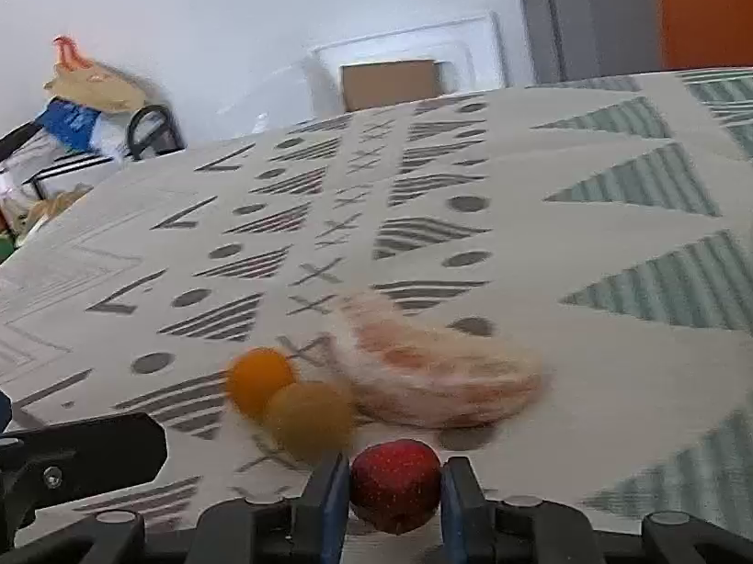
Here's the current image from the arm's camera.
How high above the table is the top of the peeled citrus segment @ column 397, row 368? It reaches 17 mm.
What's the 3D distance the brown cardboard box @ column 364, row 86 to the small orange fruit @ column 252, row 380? It's about 1525 mm.
